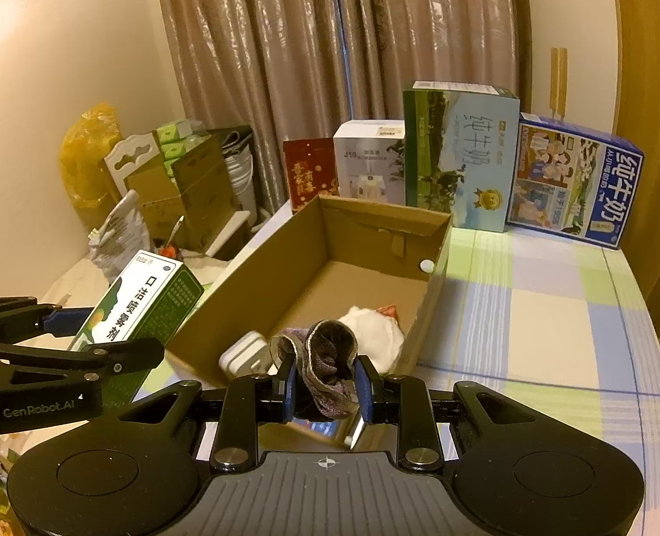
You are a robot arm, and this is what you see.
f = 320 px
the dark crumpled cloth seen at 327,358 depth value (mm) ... 134
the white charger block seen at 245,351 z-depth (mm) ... 357
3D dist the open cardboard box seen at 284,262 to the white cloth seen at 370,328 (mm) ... 158
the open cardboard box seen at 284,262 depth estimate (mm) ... 459
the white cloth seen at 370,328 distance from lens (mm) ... 384
